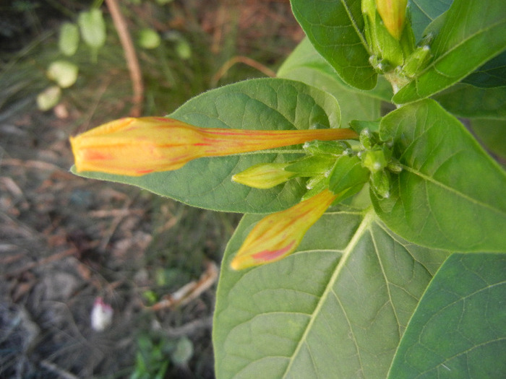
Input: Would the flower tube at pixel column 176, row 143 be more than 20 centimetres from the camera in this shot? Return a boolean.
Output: False
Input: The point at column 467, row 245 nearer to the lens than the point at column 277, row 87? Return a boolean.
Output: True
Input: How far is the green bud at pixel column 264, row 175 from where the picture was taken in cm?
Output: 9.0 centimetres.
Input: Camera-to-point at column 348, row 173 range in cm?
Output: 8.6 centimetres.
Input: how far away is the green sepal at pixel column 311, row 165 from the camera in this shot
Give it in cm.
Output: 9.1 centimetres.
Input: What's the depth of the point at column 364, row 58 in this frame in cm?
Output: 9.3 centimetres.
